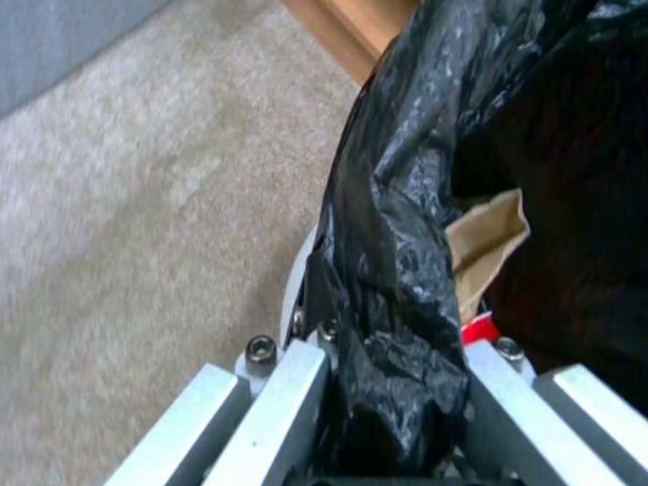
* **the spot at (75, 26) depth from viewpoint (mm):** 378
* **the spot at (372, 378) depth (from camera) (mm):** 82
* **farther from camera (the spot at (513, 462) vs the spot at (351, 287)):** spot at (351, 287)
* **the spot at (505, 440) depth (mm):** 75
